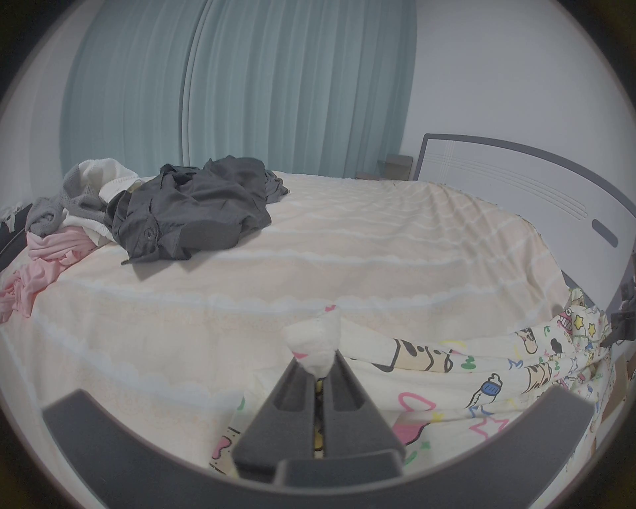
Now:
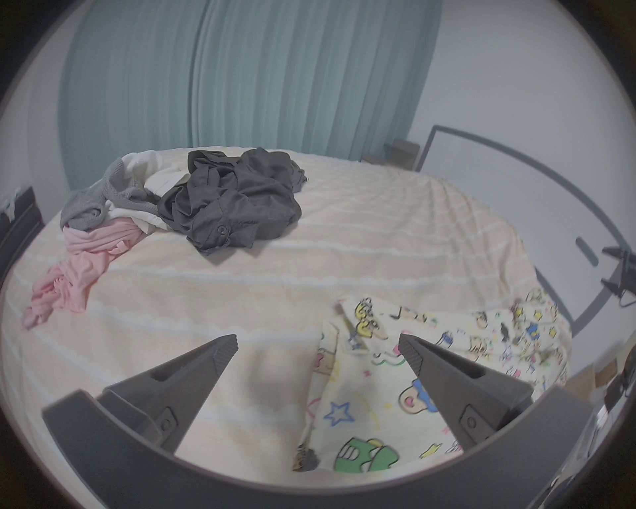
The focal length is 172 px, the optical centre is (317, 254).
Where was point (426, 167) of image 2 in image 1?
[423, 176]
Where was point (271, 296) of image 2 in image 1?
[184, 325]
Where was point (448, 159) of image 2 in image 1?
[444, 166]
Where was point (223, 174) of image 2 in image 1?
[182, 182]
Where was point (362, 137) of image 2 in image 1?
[354, 155]
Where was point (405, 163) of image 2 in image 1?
[400, 176]
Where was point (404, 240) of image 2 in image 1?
[405, 245]
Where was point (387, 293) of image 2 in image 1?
[382, 320]
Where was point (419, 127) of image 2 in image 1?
[410, 139]
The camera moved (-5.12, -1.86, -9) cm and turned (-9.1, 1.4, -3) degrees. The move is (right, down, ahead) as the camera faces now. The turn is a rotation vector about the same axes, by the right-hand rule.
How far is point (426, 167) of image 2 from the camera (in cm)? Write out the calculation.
In image 1: (423, 176)
Lens distortion: too large to triangulate
Depth by eye ~ 108.3 cm
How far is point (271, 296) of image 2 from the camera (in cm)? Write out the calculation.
In image 1: (184, 325)
Lens distortion: too large to triangulate
Depth by eye ~ 20.1 cm
